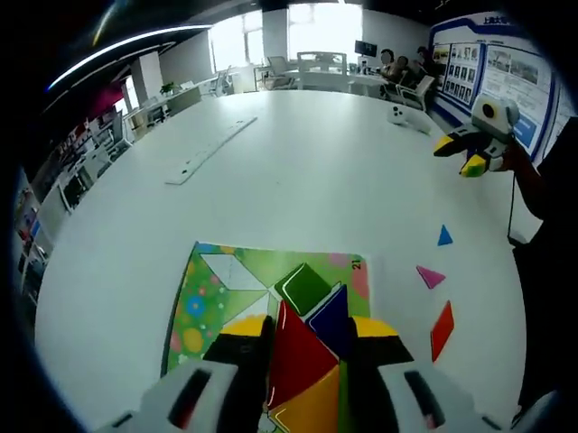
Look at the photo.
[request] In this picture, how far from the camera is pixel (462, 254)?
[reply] Roughly 18 cm.
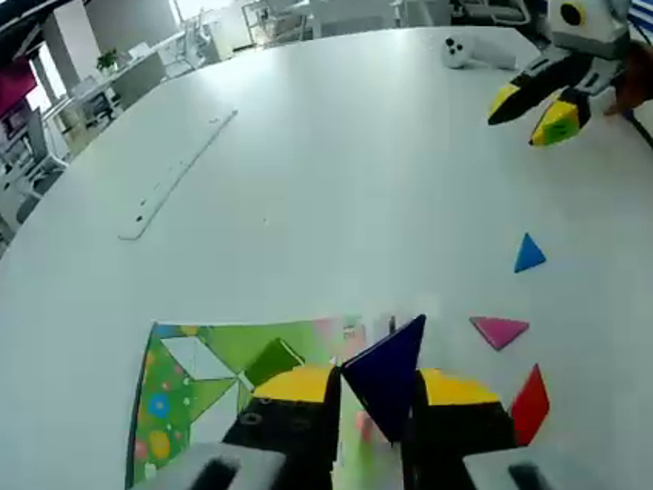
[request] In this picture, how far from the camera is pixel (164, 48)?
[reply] Roughly 290 cm.
